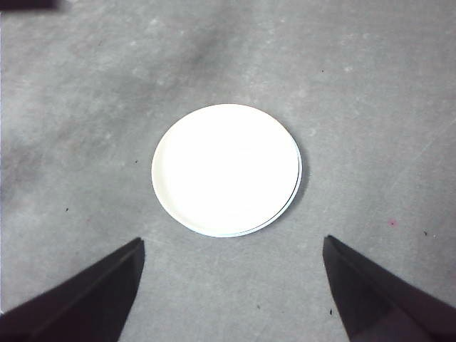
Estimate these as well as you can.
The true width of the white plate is 20.3 centimetres.
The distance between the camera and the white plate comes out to 46.8 centimetres.
